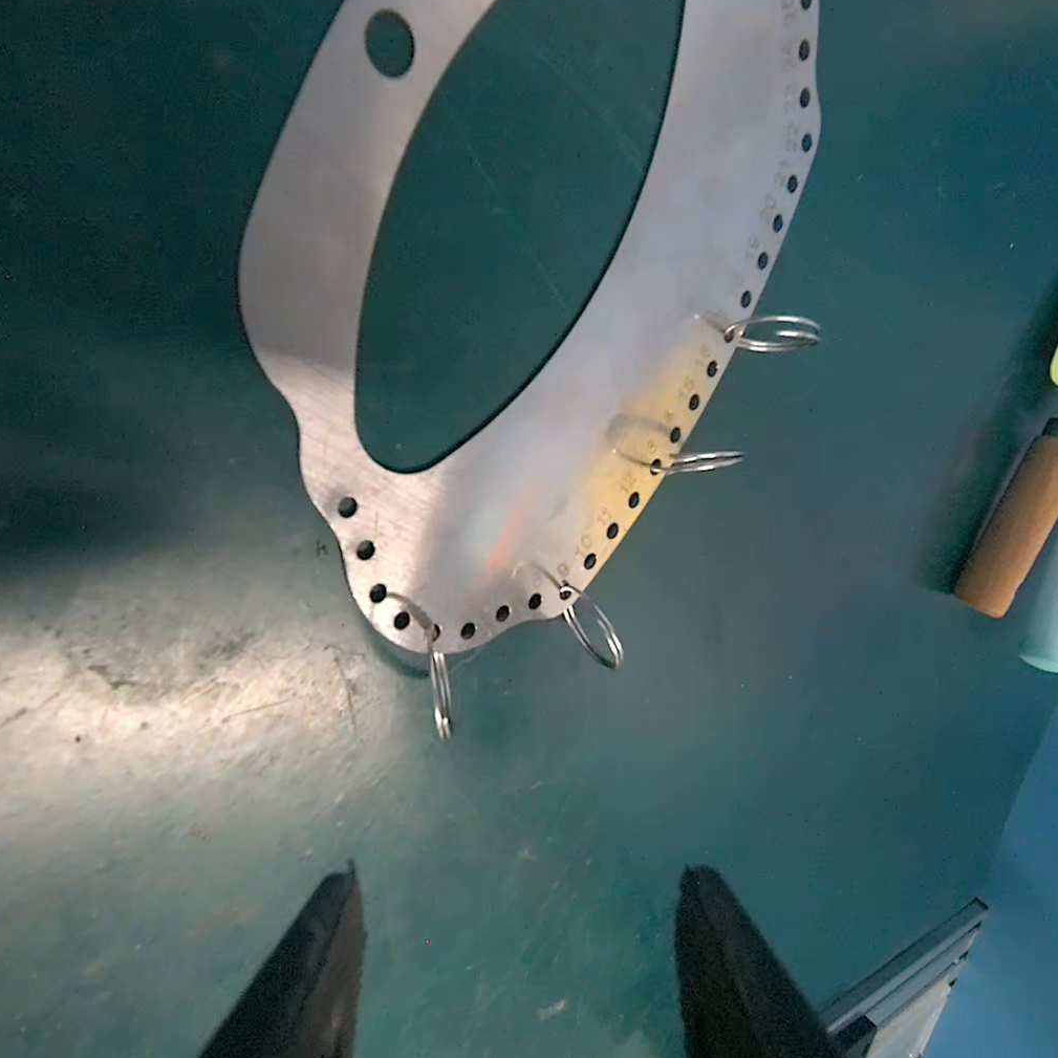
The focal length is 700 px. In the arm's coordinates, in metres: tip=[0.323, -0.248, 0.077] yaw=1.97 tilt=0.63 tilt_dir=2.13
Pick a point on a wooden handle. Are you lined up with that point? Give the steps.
Wooden handle: pixel (1052, 467)
Spot straight below the gripper: (319, 667)
Gap right in the picture ≈ 0.324 m
Gap up in the picture ≈ -0.016 m, ignoring height (the point only appears above the landing spot because of the viewpoint)
Picture right, in the arm's axes = (cos(yaw), sin(yaw)) = (cos(1.97), sin(1.97)) = (-0.389, 0.921)
Picture up, in the arm's axes = (-sin(yaw), cos(yaw)) = (-0.921, -0.389)
Move = gap right · picture right + gap up · picture up = 0.324 · (-0.389, 0.921) + (-0.016) · (-0.921, -0.389) = (-0.111, 0.305) m
New position = tip + move = (0.323, -0.248) + (-0.111, 0.305) = (0.212, 0.057) m
Length of the move = √((-0.111)² + 0.305²) = 0.325 m
Lined up (within 0.02 m)? 0.325 ≥ 0.02, so no
